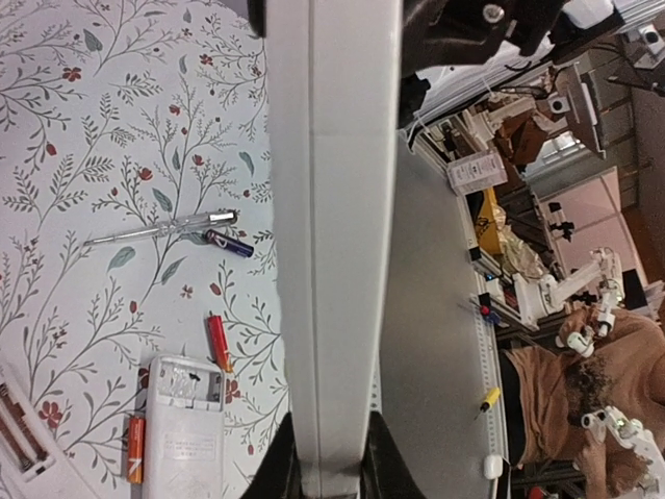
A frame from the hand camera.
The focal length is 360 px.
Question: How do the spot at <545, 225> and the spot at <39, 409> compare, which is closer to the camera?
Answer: the spot at <39, 409>

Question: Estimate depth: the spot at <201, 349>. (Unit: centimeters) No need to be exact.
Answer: about 24 cm

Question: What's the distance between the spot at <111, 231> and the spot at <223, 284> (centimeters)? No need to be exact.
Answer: about 10 cm

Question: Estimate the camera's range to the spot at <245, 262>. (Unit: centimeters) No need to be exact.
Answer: about 30 cm

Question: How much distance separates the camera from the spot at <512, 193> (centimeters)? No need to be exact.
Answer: about 355 cm

